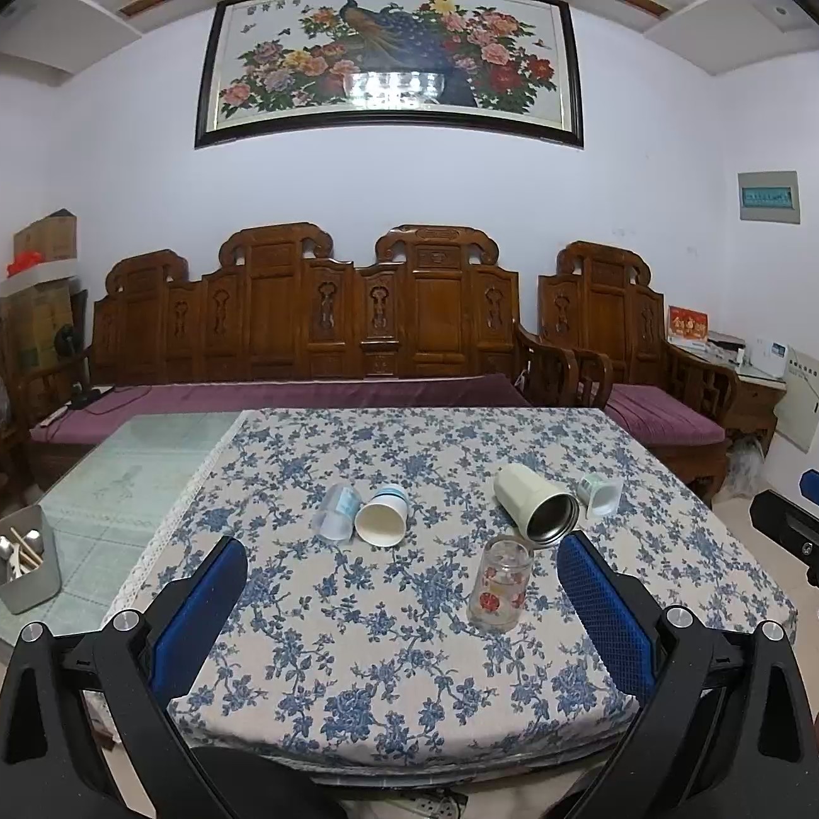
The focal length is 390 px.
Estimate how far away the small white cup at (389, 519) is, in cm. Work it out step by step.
Real size ≈ 6.6 cm
Edge pixels: (369, 501), (405, 533)
Size in pixels = √((405 - 369)² + (533 - 501)²) = 48 px
Depth = focal length · real size / size in pixels = 390 · 6.6 / 48 = 53.6 cm
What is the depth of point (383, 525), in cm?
52.2
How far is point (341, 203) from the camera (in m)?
1.448
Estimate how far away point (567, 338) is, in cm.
160.3
